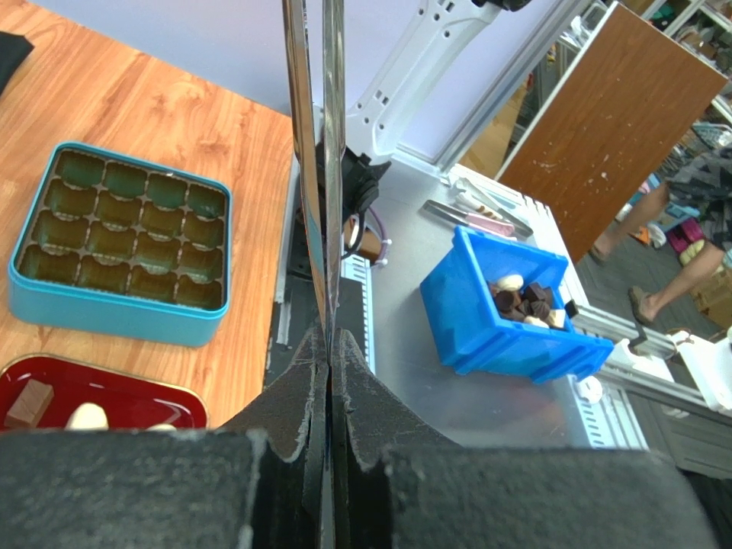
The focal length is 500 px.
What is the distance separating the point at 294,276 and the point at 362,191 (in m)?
0.13

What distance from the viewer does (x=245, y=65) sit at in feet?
2.60

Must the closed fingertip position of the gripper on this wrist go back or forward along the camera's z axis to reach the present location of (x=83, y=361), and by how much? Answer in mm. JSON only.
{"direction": "forward", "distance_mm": 247}

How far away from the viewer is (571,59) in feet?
8.83

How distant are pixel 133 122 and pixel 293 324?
34.4 centimetres

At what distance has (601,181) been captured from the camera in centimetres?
254.5

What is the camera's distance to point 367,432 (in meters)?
0.07

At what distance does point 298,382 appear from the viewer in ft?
0.32

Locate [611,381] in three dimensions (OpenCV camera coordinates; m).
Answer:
(0.381, 0.168, 0.797)

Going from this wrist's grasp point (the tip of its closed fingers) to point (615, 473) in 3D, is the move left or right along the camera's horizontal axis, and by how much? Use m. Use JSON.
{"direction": "right", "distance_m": 0.027}

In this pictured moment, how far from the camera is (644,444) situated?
748 millimetres

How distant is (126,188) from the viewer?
49.7 cm

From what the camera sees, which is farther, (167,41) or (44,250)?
(167,41)

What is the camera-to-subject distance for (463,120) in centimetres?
89.5

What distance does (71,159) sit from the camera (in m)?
0.48

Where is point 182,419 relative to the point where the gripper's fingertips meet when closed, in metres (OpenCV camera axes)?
(-0.150, 0.107, 0.274)

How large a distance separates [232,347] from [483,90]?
0.62 m

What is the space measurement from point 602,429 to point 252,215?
1.872 feet

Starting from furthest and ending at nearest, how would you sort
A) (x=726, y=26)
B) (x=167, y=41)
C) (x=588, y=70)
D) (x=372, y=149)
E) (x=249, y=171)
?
(x=726, y=26), (x=588, y=70), (x=167, y=41), (x=249, y=171), (x=372, y=149)

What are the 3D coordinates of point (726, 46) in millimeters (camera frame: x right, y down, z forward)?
(2800, -1784, 4056)

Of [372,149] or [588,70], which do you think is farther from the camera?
[588,70]

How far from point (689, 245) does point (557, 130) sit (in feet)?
6.66

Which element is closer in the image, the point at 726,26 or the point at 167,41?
the point at 167,41

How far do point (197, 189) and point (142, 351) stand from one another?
0.629 feet

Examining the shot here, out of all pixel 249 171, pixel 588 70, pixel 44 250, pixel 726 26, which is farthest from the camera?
pixel 726 26

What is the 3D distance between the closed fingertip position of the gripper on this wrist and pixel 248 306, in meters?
0.41

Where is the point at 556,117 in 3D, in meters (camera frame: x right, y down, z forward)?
(0.864, -0.721, 2.329)
